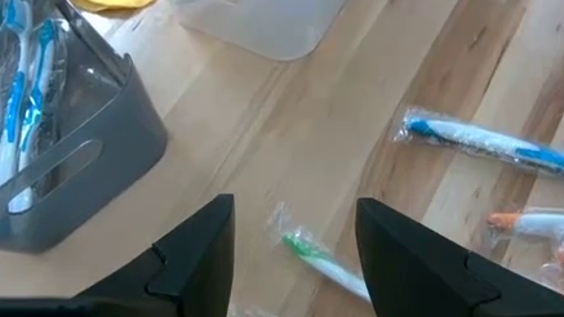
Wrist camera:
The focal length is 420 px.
The image puts the green toothbrush located at 328,267 at a depth of 23.2 cm.
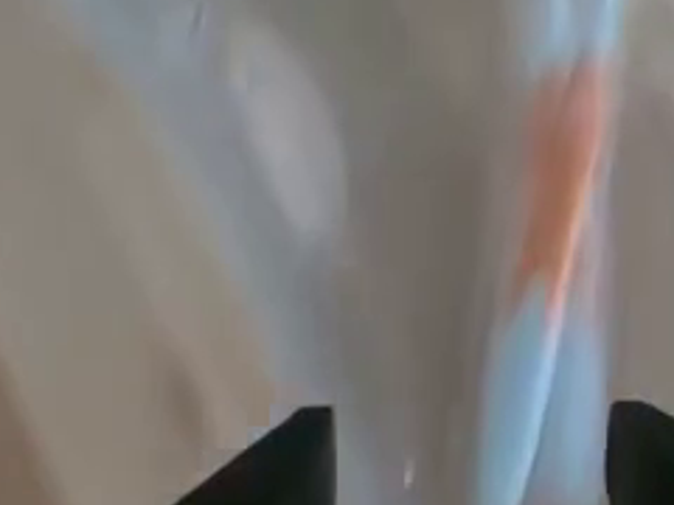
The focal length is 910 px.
The image puts the orange-and-white toothbrush located at 546,310 at a depth of 23.3 cm.
